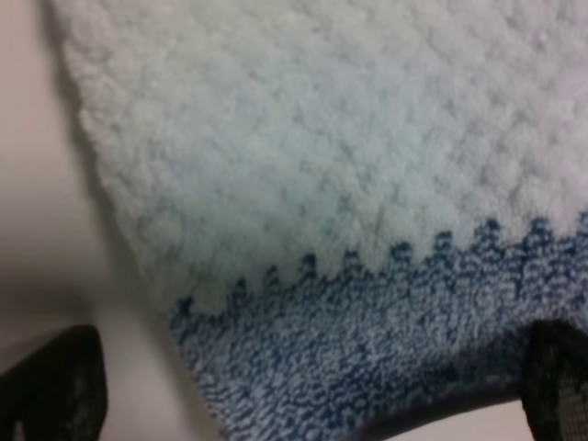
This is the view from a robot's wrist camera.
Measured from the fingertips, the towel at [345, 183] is 45 mm away.
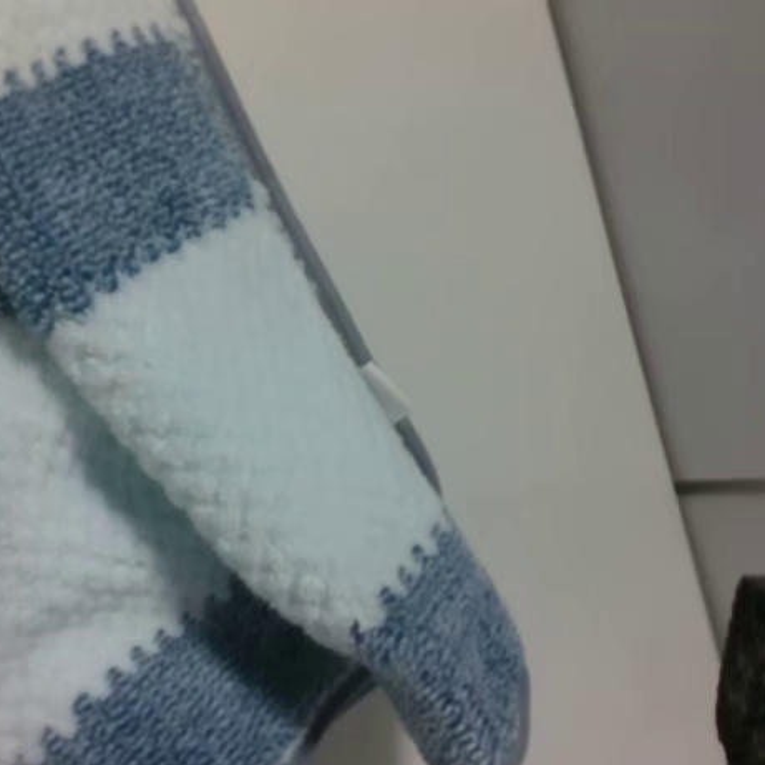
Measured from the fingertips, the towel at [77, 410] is 124 mm away.
